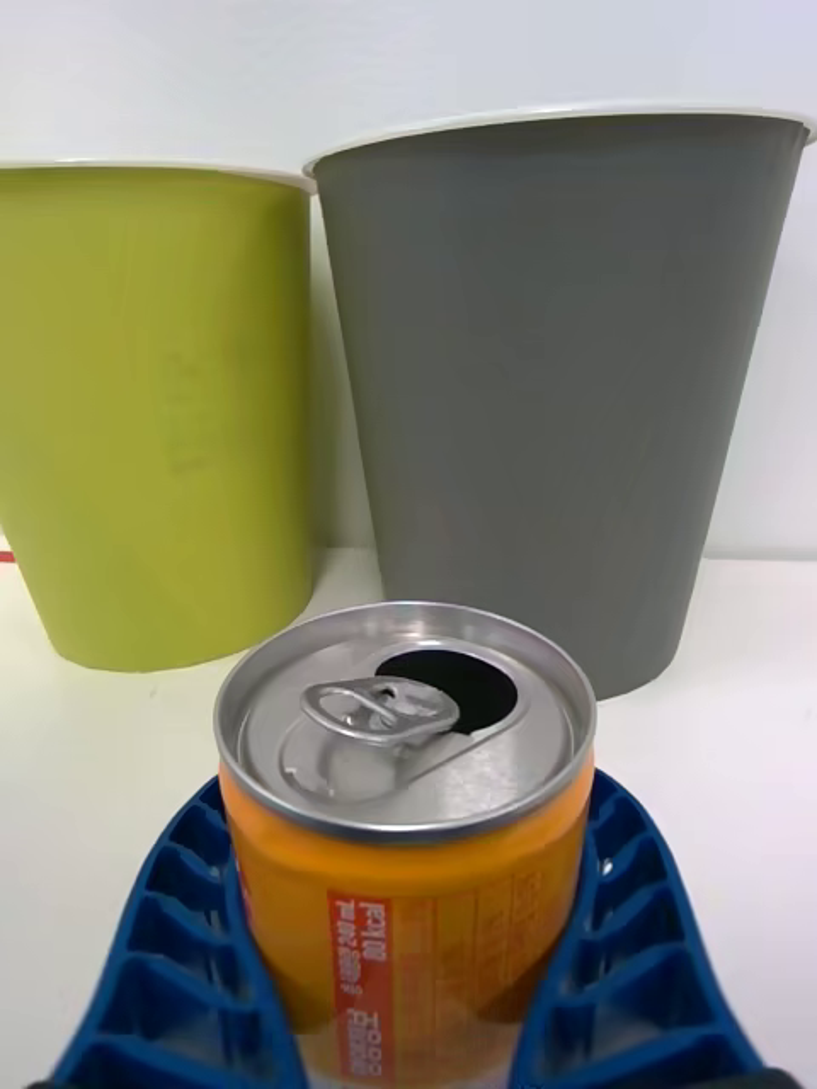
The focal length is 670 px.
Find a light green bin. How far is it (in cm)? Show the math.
Location: (154, 368)
Edge pixels: (155, 167), (155, 667)
Size in the image = 667 - 167 = 500 px
Actual size ≈ 23.0 cm
Distance from the camera = focal length × actual size / size in the image = 670 × 23.0 / 500 = 30.8 cm
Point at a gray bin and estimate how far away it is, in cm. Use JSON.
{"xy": [545, 376], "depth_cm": 23.6}
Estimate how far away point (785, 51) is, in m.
0.331
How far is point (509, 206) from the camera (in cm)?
20.9
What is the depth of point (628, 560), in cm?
27.7
